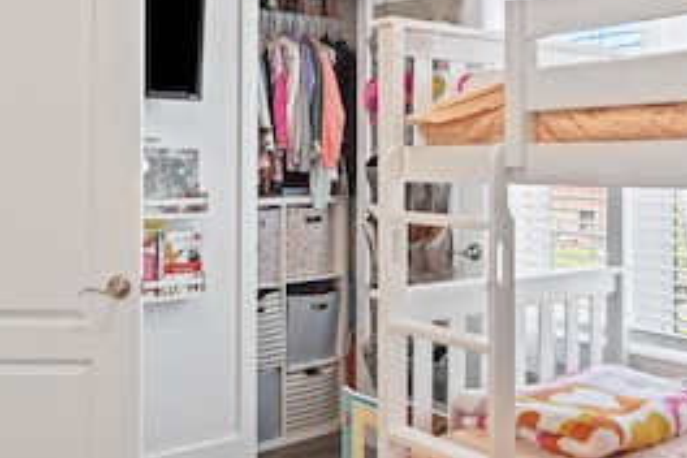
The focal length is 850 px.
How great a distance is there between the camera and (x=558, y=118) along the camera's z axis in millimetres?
1874

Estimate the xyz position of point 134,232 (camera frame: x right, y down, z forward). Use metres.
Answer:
(-0.64, 0.01, 2.56)

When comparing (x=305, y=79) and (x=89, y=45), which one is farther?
(x=305, y=79)

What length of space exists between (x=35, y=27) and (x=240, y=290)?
144 centimetres

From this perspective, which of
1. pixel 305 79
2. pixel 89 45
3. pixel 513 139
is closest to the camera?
pixel 513 139

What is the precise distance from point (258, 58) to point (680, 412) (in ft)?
7.05

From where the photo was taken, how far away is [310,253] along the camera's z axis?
406cm

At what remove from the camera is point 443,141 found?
2.24 meters

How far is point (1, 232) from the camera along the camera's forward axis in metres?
2.52

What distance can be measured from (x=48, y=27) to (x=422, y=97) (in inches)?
45.1

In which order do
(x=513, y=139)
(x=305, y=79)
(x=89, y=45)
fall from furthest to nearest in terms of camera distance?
(x=305, y=79), (x=89, y=45), (x=513, y=139)

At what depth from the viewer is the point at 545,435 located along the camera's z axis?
7.35 feet

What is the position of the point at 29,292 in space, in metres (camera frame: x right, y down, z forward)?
(-0.95, 0.19, 2.54)

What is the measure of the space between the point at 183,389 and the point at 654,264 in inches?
71.8

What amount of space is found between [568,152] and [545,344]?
3.92 feet

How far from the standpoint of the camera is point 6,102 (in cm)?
250

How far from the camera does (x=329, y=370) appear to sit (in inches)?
163

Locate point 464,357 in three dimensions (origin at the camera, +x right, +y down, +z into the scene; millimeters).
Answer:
(418, 443, 3041)

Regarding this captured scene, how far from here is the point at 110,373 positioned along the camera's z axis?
258 cm

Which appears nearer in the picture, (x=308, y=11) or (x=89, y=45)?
(x=89, y=45)

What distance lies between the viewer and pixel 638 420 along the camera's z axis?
224 cm

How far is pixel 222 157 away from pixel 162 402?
3.24ft

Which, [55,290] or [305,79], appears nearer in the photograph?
[55,290]
